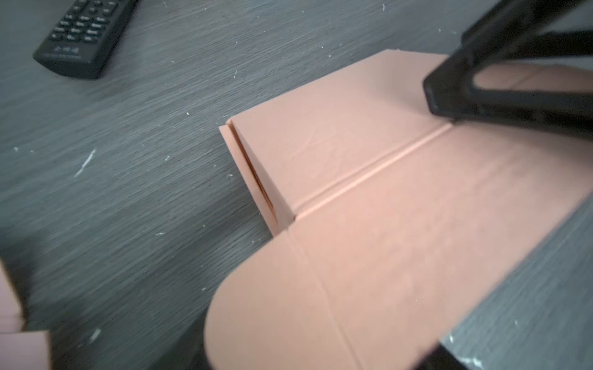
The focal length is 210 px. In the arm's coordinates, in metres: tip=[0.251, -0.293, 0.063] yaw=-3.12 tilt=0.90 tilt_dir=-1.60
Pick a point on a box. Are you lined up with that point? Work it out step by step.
Box: at (406, 206)
Going straight down, the gripper lands at: (298, 290)
Gap right in the picture: about 0.031 m
Gap up in the picture: about 0.025 m
Picture right, in the arm's axes = (cos(yaw), sin(yaw)) = (cos(-3.12), sin(-3.12)) = (-1.000, -0.022)
Picture up, in the arm's axes = (-sin(yaw), cos(yaw)) = (0.022, -1.000)
Move = gap right * picture right + gap up * picture up = 0.031 * (-1.000, -0.022) + 0.025 * (0.022, -1.000) = (-0.030, -0.026) m
New position = tip + move = (0.251, -0.293) + (-0.030, -0.026) = (0.221, -0.319) m
Distance to move = sqrt((-0.030)^2 + (-0.026)^2) = 0.040 m
Lined up (within 0.02 m)? 0.040 >= 0.02, so no
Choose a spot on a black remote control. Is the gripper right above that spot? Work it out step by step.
Black remote control: at (73, 53)
Going straight down, the gripper lands at: (298, 290)
Gap right in the picture: about -0.188 m
Gap up in the picture: about 0.167 m
Picture right, in the arm's axes = (cos(yaw), sin(yaw)) = (cos(-3.12), sin(-3.12)) = (-1.000, -0.022)
Picture up, in the arm's axes = (-sin(yaw), cos(yaw)) = (0.022, -1.000)
Move = gap right * picture right + gap up * picture up = -0.188 * (-1.000, -0.022) + 0.167 * (0.022, -1.000) = (0.192, -0.163) m
New position = tip + move = (0.251, -0.293) + (0.192, -0.163) = (0.443, -0.456) m
Distance to move = sqrt(0.192^2 + (-0.163)^2) = 0.252 m
Lined up (within 0.02 m)? 0.252 >= 0.02, so no
